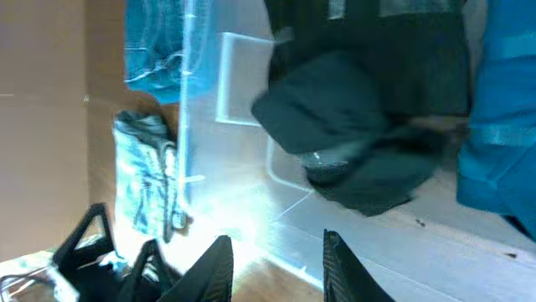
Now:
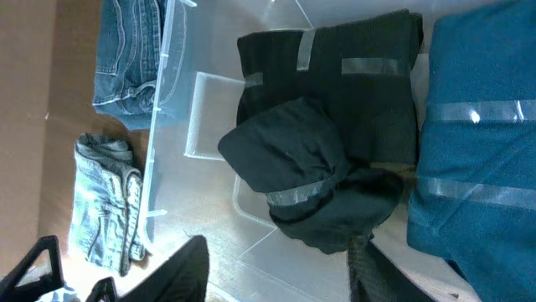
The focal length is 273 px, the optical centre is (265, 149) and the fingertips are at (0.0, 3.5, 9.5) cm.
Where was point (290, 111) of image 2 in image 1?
[321, 68]
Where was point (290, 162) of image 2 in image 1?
[323, 123]
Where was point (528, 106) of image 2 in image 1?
out of view
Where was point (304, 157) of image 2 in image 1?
[337, 116]
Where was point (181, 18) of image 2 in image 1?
out of view
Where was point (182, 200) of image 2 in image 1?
[217, 169]
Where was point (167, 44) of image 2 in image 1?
[192, 5]
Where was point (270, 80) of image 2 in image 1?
[301, 34]
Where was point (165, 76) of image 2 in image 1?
[191, 43]
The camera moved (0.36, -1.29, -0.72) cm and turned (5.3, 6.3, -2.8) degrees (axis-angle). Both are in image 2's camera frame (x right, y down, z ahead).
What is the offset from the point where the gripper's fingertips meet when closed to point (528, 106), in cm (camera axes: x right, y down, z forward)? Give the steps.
In image 1: out of view, so can't triangulate
Estimated depth ≈ 16.7 cm
Right of the camera ≈ 16.3 cm
Down from the camera ≈ -2.7 cm
From the fingertips = (right, down, depth) - fingertips = (16.3, -2.7, 16.7) - (0.0, 3.5, 9.5) = (16.3, -6.2, 7.2) cm
Between the fingers? no
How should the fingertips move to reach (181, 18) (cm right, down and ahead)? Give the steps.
In image 1: out of view, so can't triangulate
Estimated depth ≈ 25.7 cm
Right of the camera ≈ -8.0 cm
Down from the camera ≈ -12.5 cm
From the fingertips = (right, down, depth) - fingertips = (-8.0, -12.5, 25.7) - (0.0, 3.5, 9.5) = (-8.0, -16.0, 16.2) cm
Between the fingers? no
